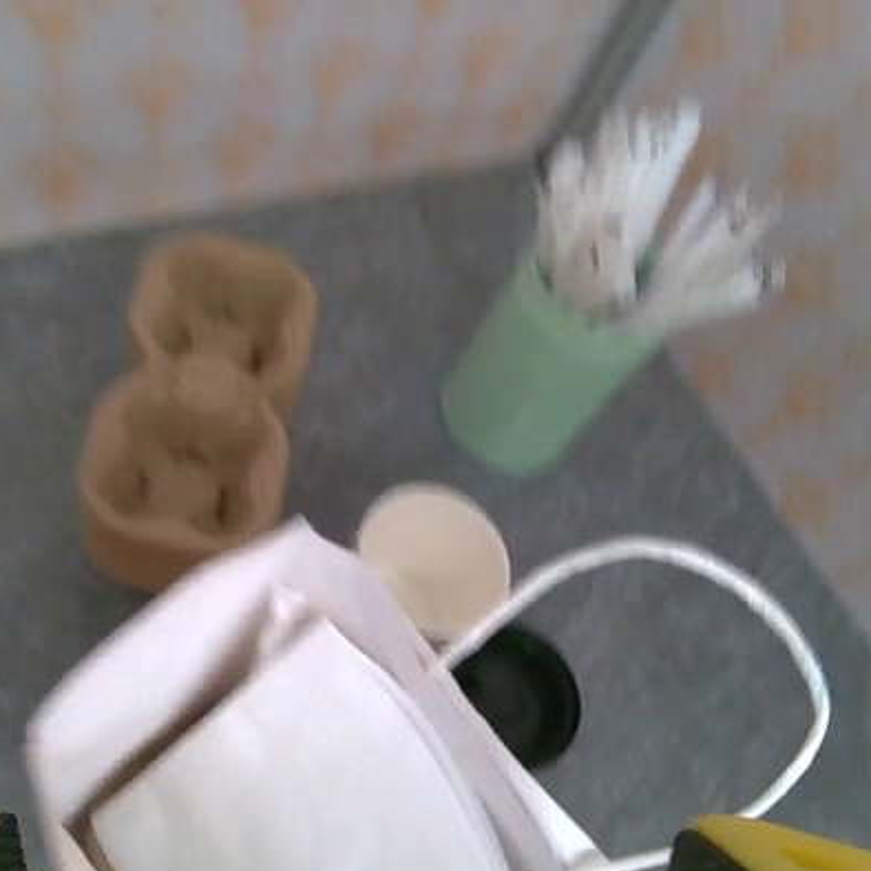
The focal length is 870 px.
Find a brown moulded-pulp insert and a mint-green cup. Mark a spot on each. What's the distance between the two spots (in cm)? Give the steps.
Brown moulded-pulp insert: pixel (228, 297), depth ≈ 55.1 cm
Mint-green cup: pixel (538, 370), depth ≈ 56.1 cm
Gap in the image plane ≈ 20.3 cm
Depth gap = 56.1 - 55.1 = 1.0 cm
Distance = √(gap in the image plane² + depth gap²) = √(20.3² + 1.0²) = 20.3 cm
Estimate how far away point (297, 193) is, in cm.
75.3
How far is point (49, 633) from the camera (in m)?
0.512
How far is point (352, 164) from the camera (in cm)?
76.3
